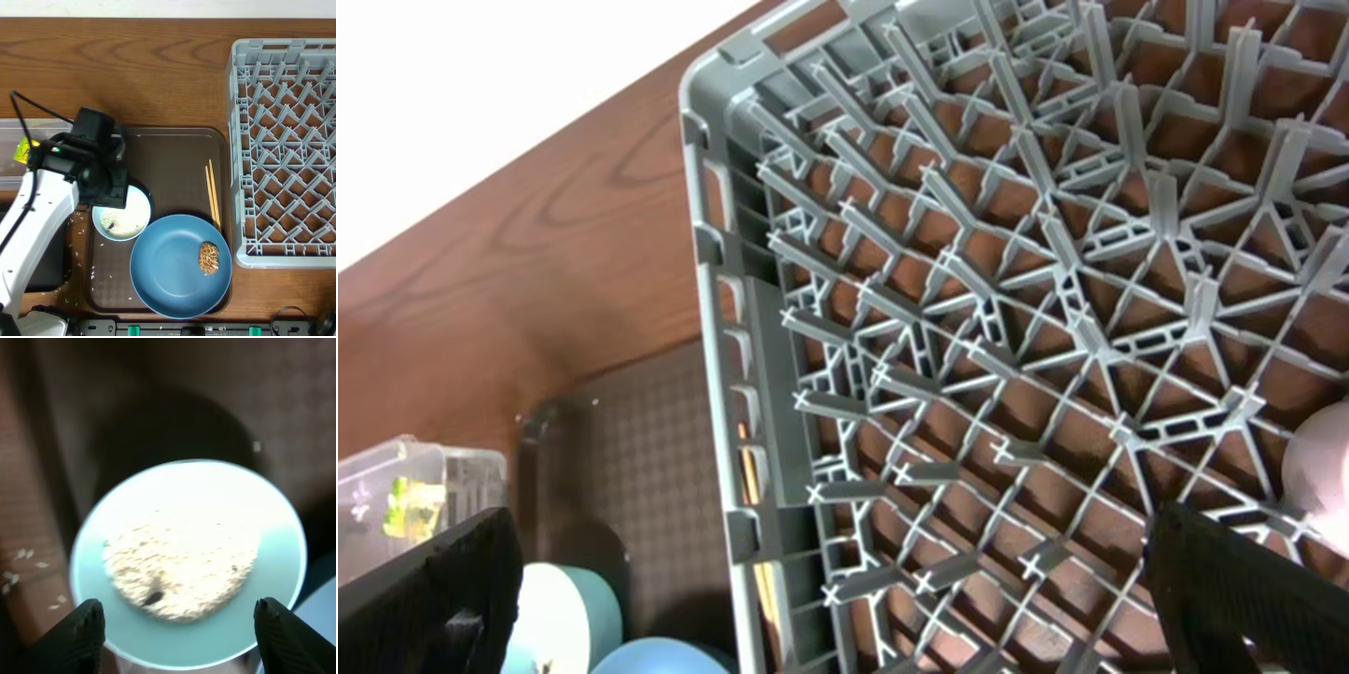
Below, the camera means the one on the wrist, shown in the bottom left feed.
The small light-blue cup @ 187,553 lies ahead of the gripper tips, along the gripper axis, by 8 cm.
